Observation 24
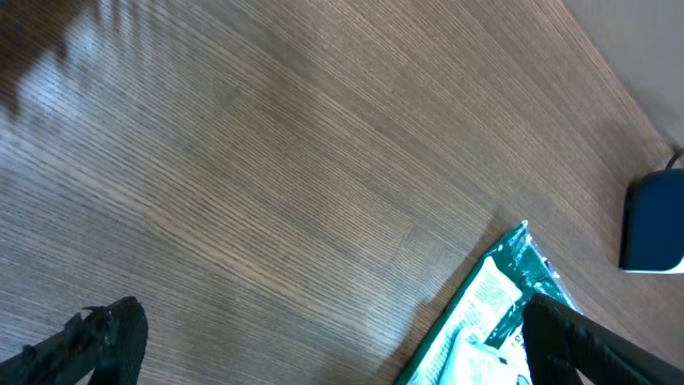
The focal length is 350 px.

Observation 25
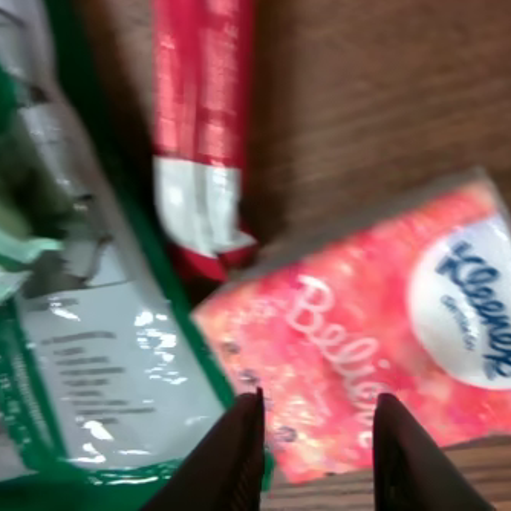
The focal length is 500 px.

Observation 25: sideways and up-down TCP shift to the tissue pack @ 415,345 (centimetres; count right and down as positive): [2.0, -0.7]
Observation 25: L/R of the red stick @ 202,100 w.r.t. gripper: left
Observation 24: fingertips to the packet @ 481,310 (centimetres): 24.3
